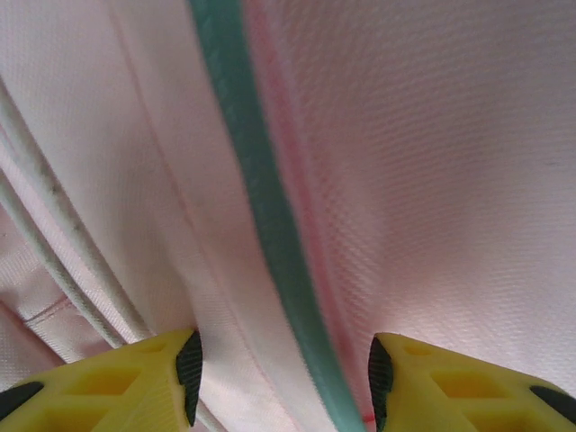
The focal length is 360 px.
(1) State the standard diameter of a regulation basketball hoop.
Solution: A regulation basketball hoop is 18 inches, or about 46 cm, in diameter.
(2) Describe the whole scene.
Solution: This is a close-up of pale pink fabric with a teal strip and a brighter pink edge running diagonally across it. Thin pale cord-like lines run along the fabric on the left. Two yellow gripper fingers with dark tips reach in from the bottom corners.
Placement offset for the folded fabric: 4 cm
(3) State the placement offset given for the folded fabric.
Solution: The placement offset for the folded fabric is 4 cm.
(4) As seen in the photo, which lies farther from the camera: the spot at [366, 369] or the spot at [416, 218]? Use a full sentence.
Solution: Comparing the spot at [366, 369] with the spot at [416, 218], the object at greater depth is the spot at [366, 369].
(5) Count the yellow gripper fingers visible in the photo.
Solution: There are two yellow gripper fingers.
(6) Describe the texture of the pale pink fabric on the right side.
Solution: A fine woven texture
